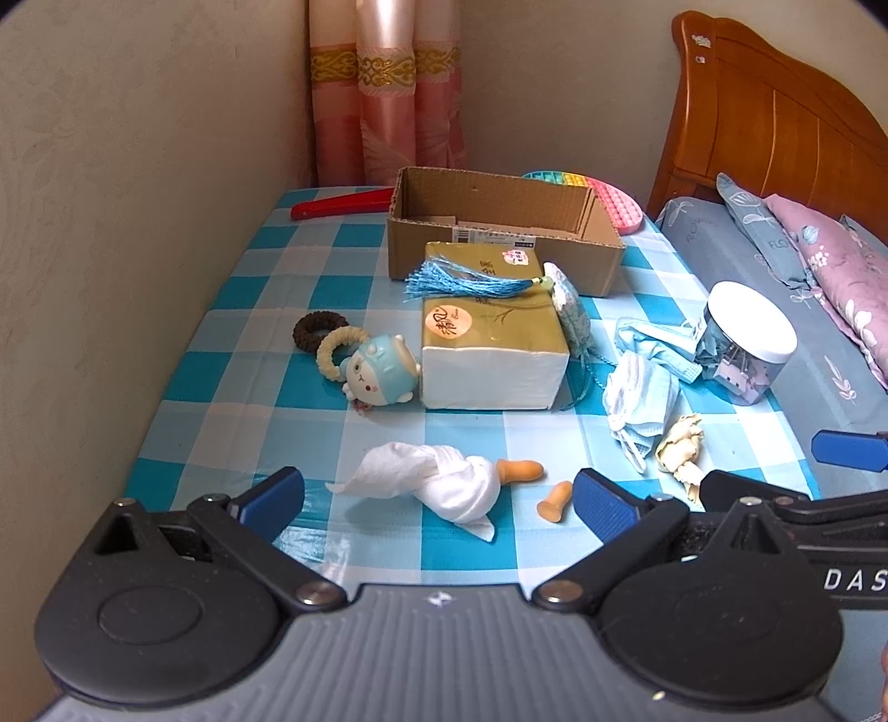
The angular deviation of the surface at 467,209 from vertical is 3°.
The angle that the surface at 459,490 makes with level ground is 33°.
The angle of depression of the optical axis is 45°.
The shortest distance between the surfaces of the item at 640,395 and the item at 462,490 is 9.6 cm.
